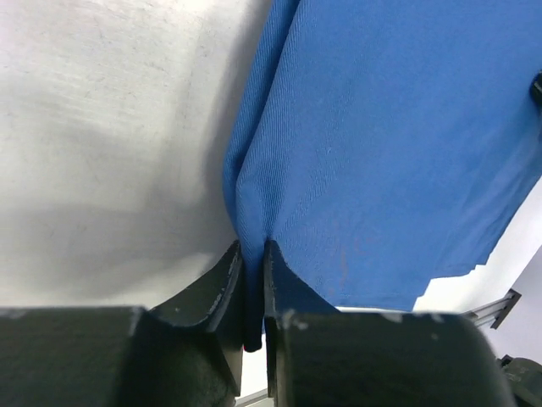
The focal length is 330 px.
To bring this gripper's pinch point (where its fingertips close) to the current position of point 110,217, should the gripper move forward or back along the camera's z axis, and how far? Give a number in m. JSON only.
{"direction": "back", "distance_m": 0.029}

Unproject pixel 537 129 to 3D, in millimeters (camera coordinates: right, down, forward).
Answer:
(243, -71, 298)

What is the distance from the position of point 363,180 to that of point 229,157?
8.7cm

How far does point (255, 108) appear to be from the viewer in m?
0.128

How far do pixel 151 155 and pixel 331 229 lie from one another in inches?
4.22

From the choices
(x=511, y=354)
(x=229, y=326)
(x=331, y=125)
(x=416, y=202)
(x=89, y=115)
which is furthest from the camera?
(x=511, y=354)

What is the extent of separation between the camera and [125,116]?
0.107 m

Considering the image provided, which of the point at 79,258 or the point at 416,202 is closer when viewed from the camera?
the point at 79,258

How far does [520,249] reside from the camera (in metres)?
0.521

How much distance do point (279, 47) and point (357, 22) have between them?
0.038 meters

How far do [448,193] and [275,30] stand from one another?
199 millimetres

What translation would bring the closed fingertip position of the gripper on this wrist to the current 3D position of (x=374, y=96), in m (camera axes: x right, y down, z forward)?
(0.056, -0.071, 0.012)

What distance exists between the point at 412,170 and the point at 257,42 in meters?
0.137

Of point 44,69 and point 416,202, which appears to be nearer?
point 44,69

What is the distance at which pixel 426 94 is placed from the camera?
0.184 metres

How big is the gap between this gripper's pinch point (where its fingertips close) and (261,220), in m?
0.014

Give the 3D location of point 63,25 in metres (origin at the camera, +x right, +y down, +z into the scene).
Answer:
(-0.054, -0.048, 0.087)

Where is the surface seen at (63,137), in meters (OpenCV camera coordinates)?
(-0.062, -0.021, 0.100)

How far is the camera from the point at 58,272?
0.391 ft

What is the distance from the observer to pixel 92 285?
0.129 meters

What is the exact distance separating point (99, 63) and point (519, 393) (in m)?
0.542

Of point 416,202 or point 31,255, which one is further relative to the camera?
point 416,202

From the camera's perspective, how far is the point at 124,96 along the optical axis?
0.104 meters

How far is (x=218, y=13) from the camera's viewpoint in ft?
0.352

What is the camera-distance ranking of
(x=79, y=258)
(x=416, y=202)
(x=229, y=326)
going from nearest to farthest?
(x=229, y=326)
(x=79, y=258)
(x=416, y=202)

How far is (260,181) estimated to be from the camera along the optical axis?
139mm

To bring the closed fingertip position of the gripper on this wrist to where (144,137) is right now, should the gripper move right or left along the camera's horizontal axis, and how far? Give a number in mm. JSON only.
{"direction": "left", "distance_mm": 38}
